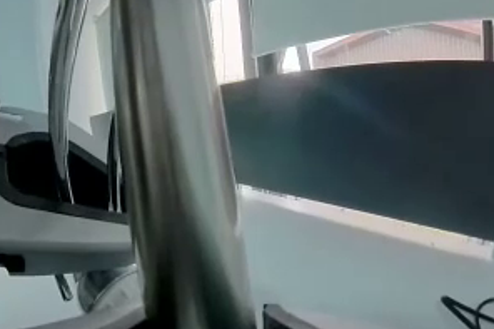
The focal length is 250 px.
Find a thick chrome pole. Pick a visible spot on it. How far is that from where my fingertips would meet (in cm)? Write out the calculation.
Where the fingertips would meet: pixel (205, 305), depth ≈ 10.7 cm
Thick chrome pole: pixel (172, 126), depth ≈ 6.4 cm
Ahead = object depth − fingertip depth = 6.4 − 10.7 = -4.3 cm
Right of the fingertips ≈ -0.5 cm
Down from the fingertips ≈ -6.9 cm
Total distance = √(ahead² + right² + down²) = √((-4.3)² + (-0.5)² + (-6.9)²) = 8.1 cm
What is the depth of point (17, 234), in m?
0.087
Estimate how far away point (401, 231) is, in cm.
35.1
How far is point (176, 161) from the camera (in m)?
0.064
